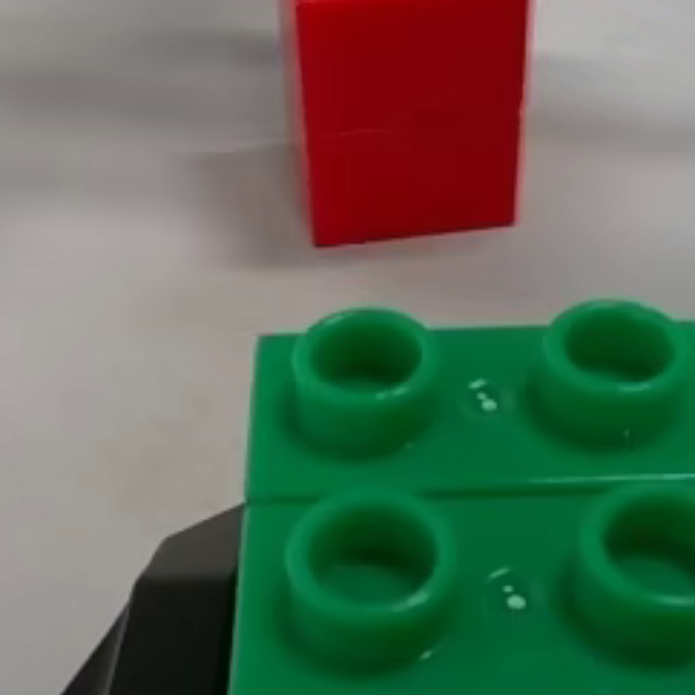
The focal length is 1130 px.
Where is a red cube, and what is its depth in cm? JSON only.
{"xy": [406, 53], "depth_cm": 14.6}
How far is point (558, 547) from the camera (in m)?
0.070
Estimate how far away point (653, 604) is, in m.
0.063
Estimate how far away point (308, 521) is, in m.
0.066
